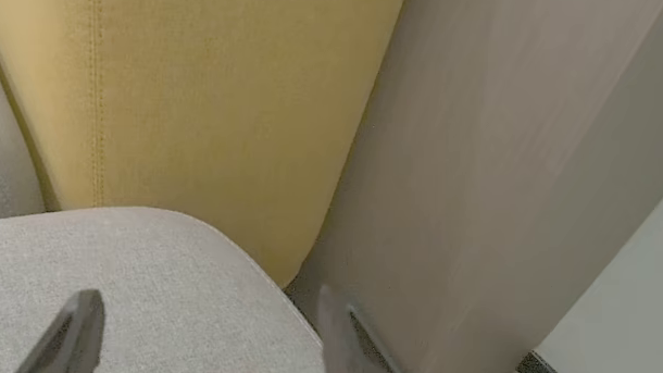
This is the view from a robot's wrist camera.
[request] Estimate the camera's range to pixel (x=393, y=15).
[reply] around 51.9 cm
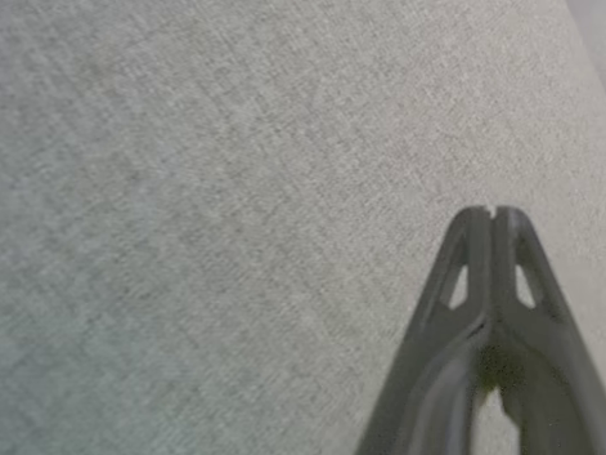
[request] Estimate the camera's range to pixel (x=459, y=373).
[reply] around 7.4 cm
